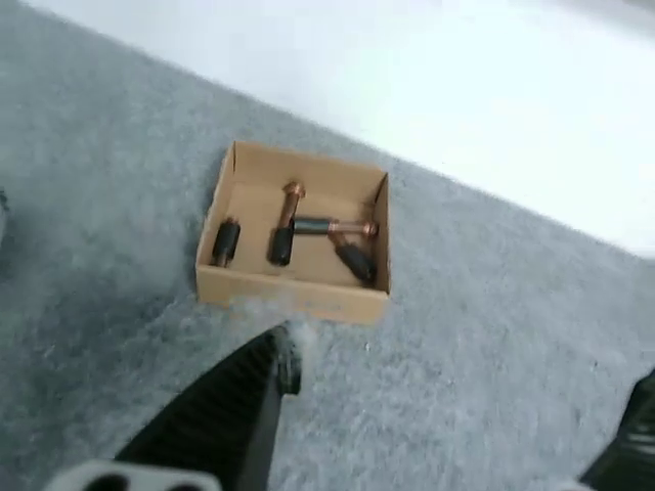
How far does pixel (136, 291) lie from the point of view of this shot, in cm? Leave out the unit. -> 37.6
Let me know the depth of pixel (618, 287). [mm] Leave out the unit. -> 478
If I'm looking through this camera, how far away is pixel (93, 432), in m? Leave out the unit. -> 0.309
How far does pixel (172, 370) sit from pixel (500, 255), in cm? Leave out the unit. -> 32.9
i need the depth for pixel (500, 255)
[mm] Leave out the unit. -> 474
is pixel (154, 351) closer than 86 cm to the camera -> Yes.
